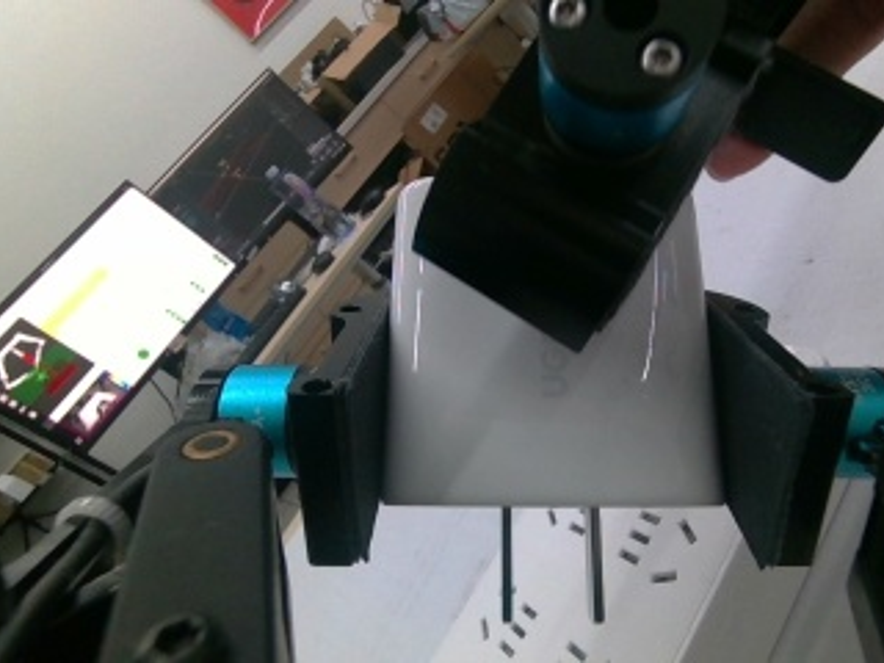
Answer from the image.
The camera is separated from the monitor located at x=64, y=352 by 145 cm.
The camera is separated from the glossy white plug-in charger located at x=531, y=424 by 9 cm.
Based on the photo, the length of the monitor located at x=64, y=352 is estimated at 60 cm.
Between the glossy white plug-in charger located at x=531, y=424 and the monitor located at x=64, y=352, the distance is 171 cm.
